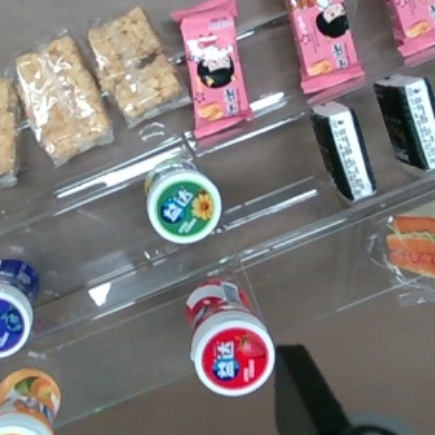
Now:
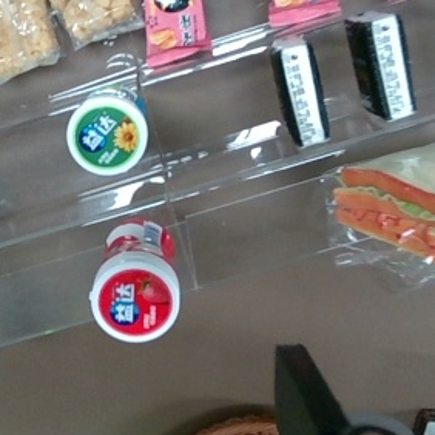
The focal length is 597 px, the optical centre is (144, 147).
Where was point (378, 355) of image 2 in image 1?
[424, 386]
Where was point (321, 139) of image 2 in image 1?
[369, 192]
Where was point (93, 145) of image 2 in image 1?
[173, 217]
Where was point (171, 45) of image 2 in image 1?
[218, 117]
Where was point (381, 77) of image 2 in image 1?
[417, 133]
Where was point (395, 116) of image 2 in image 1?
[432, 166]
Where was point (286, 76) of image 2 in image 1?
[334, 139]
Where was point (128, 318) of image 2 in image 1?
[230, 374]
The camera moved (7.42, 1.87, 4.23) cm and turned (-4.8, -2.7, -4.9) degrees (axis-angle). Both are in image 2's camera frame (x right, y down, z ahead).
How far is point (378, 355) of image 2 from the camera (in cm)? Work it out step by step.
In image 1: (424, 386)
Lens distortion: small
With the camera's turn undone = (424, 386) rotated by (4.8, 2.7, 4.9) degrees = (430, 358)
Parallax in x = 430 - 378 = 52 px
Pixels from centre = 430 - 144 = 286 px
Depth = (focal length × move right - pixels from centre × move ahead) / parallax = (597 × 7.42 - 286 × 4.23) / 52 = (4429.74 - 1209.78) / 52 = 3219.96 / 52 = 61.9 cm
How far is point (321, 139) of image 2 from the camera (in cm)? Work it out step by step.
In image 1: (369, 192)
Lens distortion: small
With the camera's turn undone = (369, 192) rotated by (4.8, 2.7, 4.9) degrees = (398, 163)
Parallax in x = 398 - 321 = 77 px
Pixels from centre = 398 - 144 = 254 px
Depth = (focal length × move right - pixels from centre × move ahead) / parallax = (597 × 7.42 - 254 × 4.23) / 77 = (4429.74 - 1074.42) / 77 = 3355.32 / 77 = 43.6 cm
